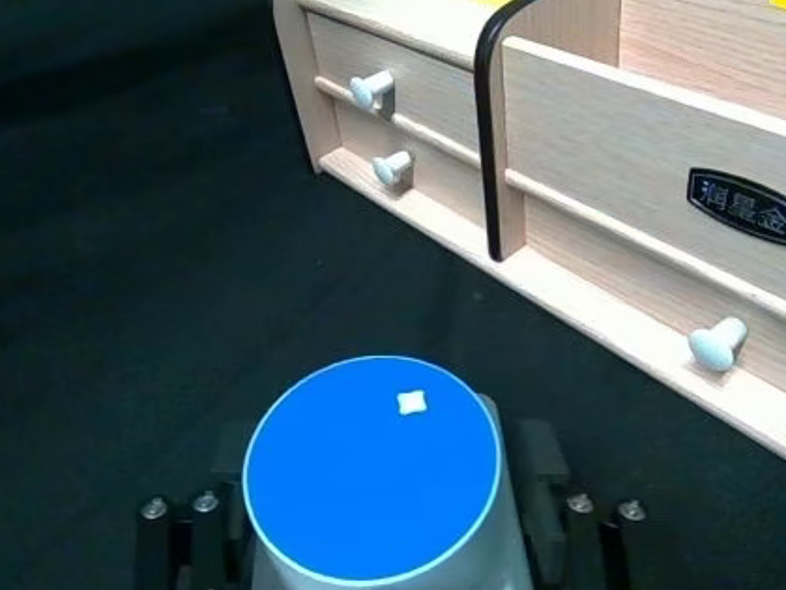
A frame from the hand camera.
Would you say the blue lid at pixel column 354, row 493 is wider than 4 inches? no
